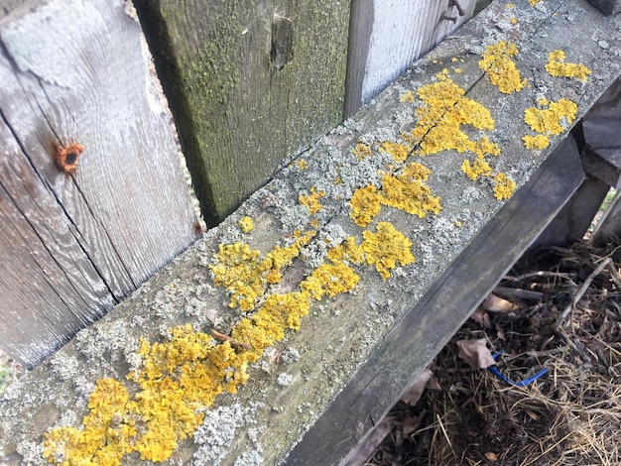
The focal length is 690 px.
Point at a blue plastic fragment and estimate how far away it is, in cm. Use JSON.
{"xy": [510, 381], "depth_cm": 101.3}
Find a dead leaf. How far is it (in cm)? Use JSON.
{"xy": [476, 353], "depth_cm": 103.8}
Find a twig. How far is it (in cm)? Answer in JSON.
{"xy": [540, 275], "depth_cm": 111.3}
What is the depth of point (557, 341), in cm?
103.8
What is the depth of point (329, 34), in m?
0.676
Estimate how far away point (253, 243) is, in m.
0.682
